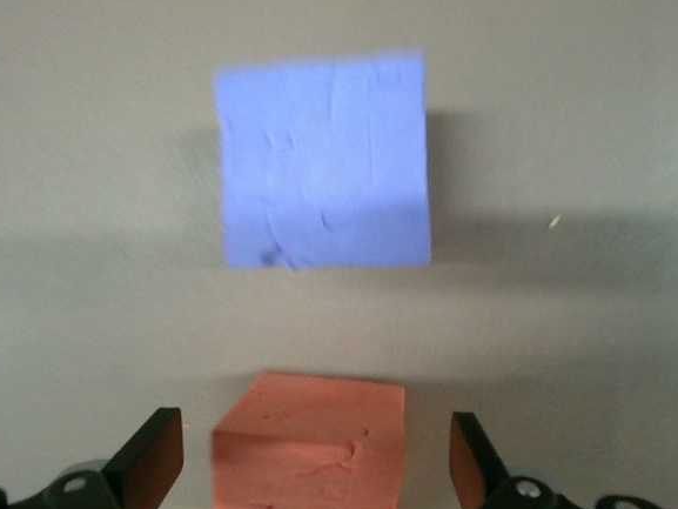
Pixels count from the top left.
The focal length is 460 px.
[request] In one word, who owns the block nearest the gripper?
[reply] Unknown
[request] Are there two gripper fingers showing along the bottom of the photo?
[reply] Yes, one on each side.
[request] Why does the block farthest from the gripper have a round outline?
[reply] It doesn't; that block's outline is roughly square.
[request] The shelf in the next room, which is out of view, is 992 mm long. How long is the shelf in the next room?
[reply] The shelf in the next room is 992 mm long.
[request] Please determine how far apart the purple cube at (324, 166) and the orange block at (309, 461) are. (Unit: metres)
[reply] 0.090
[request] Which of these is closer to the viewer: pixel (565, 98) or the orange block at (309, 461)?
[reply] orange block at (309, 461)
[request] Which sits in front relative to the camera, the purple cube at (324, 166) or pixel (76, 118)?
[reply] purple cube at (324, 166)
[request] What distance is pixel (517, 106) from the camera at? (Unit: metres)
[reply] 0.178
